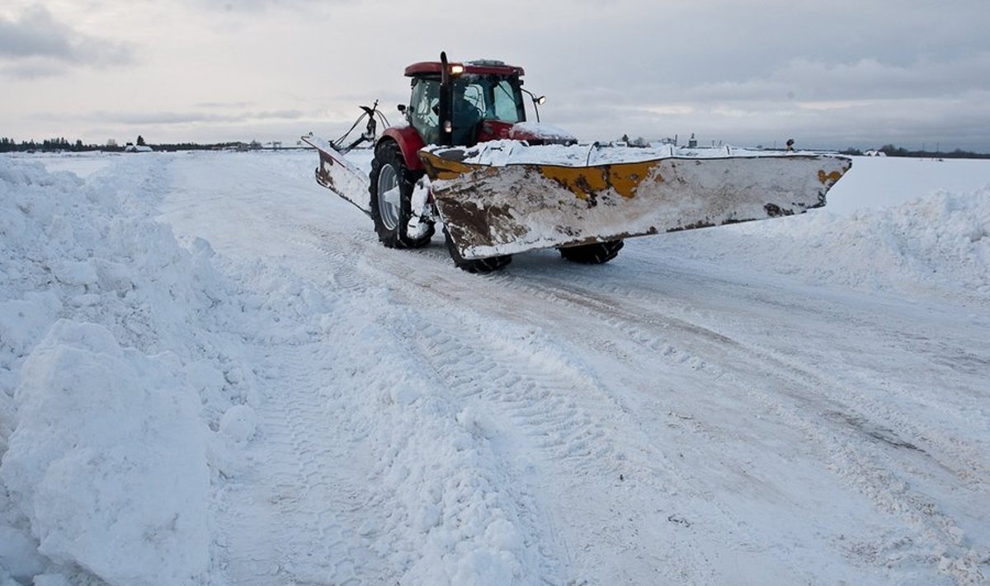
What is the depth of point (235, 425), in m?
3.20
